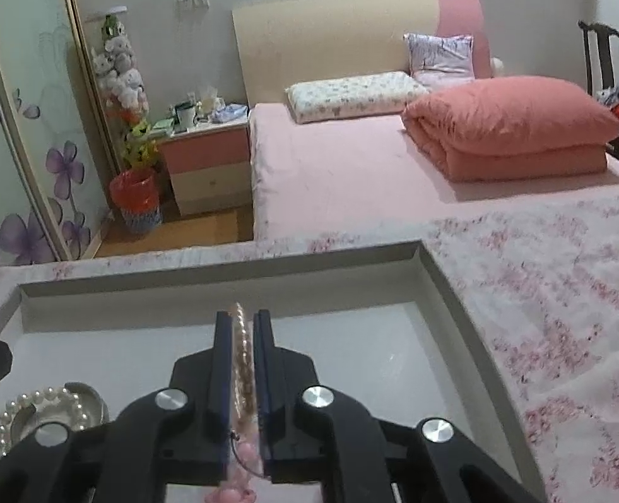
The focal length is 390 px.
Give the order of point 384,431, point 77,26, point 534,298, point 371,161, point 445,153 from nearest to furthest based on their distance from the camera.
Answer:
point 384,431 < point 534,298 < point 445,153 < point 371,161 < point 77,26

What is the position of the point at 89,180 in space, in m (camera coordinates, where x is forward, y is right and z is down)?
(1.769, -1.141, -0.366)

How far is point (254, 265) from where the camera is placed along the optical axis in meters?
0.266

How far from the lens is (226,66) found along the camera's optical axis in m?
1.903

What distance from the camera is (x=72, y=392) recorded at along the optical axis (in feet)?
0.646

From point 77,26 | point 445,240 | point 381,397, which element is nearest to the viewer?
point 381,397

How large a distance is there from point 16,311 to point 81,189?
1732 mm

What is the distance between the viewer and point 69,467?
2.04 inches

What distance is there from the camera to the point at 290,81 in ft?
6.325

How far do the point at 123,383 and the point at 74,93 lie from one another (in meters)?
2.009

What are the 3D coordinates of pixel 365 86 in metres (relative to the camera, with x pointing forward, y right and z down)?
(1.763, 0.293, -0.794)

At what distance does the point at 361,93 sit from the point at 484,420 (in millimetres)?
1703

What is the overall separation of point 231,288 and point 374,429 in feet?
0.688

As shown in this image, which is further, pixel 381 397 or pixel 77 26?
pixel 77 26

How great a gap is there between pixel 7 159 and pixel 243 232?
1101mm

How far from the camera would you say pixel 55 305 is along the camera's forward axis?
0.260 m

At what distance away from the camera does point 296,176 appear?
121.1 centimetres

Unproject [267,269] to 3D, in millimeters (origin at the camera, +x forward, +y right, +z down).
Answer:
(268, -29, 12)

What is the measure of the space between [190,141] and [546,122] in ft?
5.097

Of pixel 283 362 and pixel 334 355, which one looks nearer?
pixel 283 362

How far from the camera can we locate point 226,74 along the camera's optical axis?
1927mm

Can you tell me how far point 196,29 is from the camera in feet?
5.806

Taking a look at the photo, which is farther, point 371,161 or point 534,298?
point 371,161
